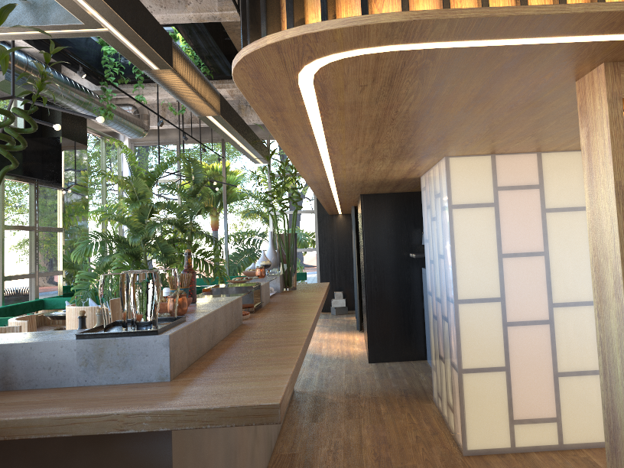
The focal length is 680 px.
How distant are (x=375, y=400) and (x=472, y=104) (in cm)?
414

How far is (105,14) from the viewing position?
238cm

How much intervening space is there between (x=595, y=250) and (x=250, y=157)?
4.48 m

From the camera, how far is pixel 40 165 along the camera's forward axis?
1057cm

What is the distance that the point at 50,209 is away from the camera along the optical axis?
10.6m

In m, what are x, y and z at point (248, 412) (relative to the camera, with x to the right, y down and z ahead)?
(-0.17, 0.48, 1.92)

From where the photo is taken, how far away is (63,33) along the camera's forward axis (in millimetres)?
2575

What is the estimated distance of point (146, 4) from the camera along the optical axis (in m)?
7.24

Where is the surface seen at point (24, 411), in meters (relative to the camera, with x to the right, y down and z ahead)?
(-0.80, 0.49, 2.03)

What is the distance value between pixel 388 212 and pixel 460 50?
6.32 meters

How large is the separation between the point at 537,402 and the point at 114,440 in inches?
125

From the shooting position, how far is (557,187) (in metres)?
4.62

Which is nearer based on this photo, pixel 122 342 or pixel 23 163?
pixel 122 342

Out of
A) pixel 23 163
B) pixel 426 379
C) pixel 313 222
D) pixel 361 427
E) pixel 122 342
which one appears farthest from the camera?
pixel 313 222

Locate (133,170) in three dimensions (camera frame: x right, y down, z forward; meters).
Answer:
(-2.93, -1.06, 11.38)

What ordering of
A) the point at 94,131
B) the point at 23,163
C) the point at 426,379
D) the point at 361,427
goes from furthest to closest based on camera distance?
the point at 94,131, the point at 23,163, the point at 426,379, the point at 361,427

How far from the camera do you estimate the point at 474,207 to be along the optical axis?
15.2ft

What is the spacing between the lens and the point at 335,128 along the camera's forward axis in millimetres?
3292

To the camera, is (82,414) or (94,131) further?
(94,131)

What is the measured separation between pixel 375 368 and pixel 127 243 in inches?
202

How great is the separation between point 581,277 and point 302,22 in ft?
11.4

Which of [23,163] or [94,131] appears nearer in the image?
[23,163]

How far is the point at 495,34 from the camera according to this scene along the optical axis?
180cm
